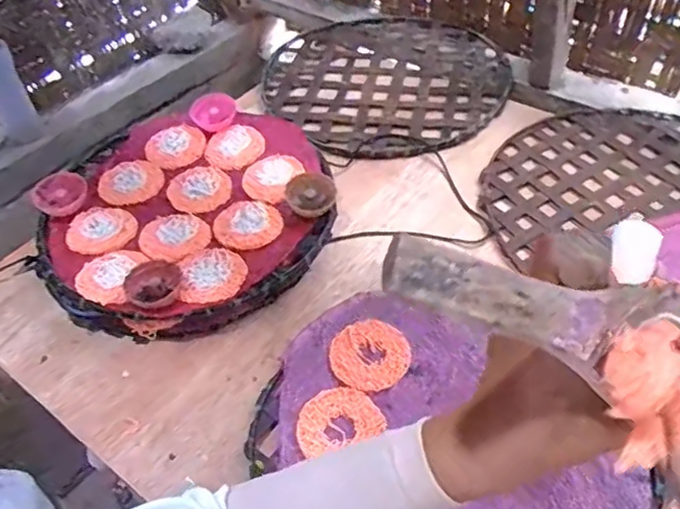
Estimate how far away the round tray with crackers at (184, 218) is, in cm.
75.1
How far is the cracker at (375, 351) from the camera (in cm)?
61.0
